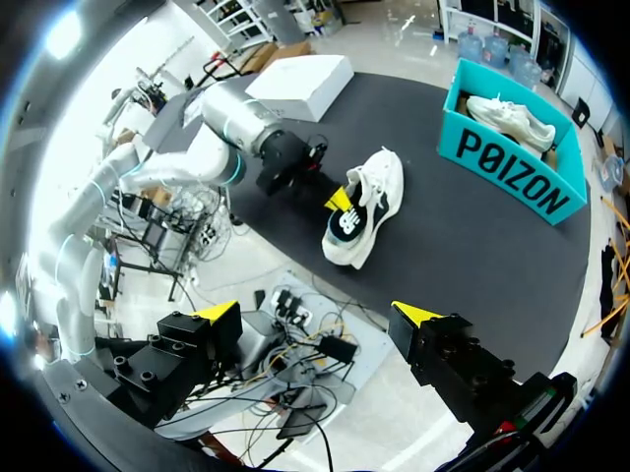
farther one between the point at x=222, y=127 and the point at x=154, y=210	the point at x=154, y=210
depth to the point at x=162, y=229	1548 mm
the shoe seen at x=366, y=201 depth estimate	365 mm
camera-to-point at x=293, y=99 distance	545 mm
the point at x=361, y=314 depth value	1047 mm
the point at x=436, y=162 depth (from camera)	439 mm
